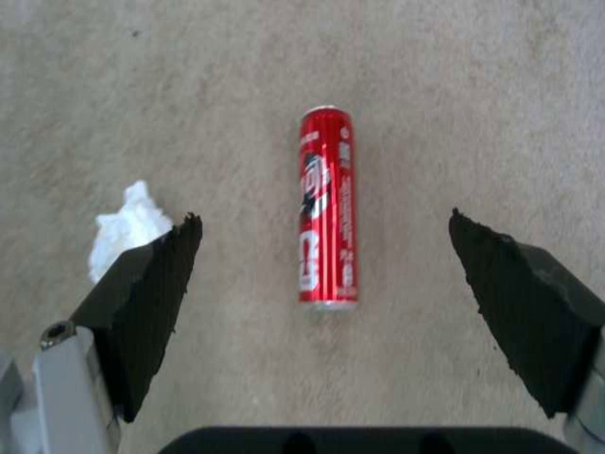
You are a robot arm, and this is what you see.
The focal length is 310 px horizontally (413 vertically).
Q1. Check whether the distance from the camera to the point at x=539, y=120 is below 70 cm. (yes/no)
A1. yes

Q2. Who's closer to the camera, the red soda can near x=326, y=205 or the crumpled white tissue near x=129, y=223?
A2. The red soda can is closer.

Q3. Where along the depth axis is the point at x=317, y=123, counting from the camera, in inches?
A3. I'd estimate 11.8 in.

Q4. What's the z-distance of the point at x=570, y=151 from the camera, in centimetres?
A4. Looks like 28.5 cm.

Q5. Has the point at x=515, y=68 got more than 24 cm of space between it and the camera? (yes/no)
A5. yes

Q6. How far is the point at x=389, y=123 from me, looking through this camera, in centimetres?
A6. 32.4 cm or so.

